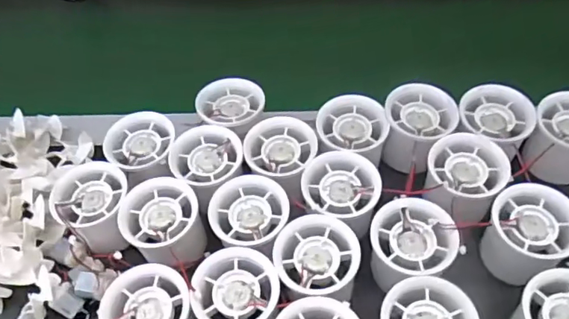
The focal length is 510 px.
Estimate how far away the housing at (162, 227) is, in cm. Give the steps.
Opposite edges: (169, 176), (170, 267)
Real size ≈ 6.7 cm
Size in pixels = √((170 - 169)² + (267 - 176)²) = 91 px
Depth = focal length × real size / size in pixels = 510 × 6.7 / 91 = 37.5 cm
